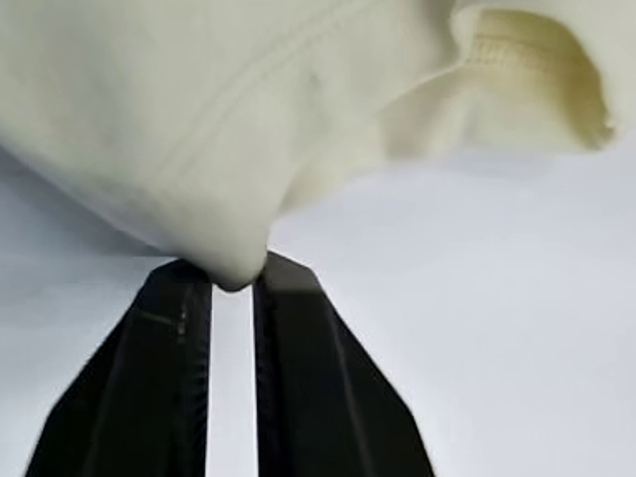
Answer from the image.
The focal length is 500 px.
What depth would a depth sensor at the camera report for the spot at x=557, y=96?
[a] 4.1 inches
[b] 18.2 inches
[c] 8.7 inches
a
How much distance separates the camera from the spot at x=602, y=25?
[a] 5.8 inches
[b] 3.4 inches
[c] 1.1 inches
[d] 2.0 inches
b
Roughly how much farther back than the spot at x=360, y=12 is the spot at x=565, y=105?
[a] 0.9 inches
[b] 2.3 inches
[c] 1.4 inches
a
What's the range from the camera to the spot at x=368, y=164?
[a] 2.0 inches
[b] 3.8 inches
b
Does the spot at x=178, y=360 lie beyond 1 inch of the camera?
[a] Yes
[b] No
a
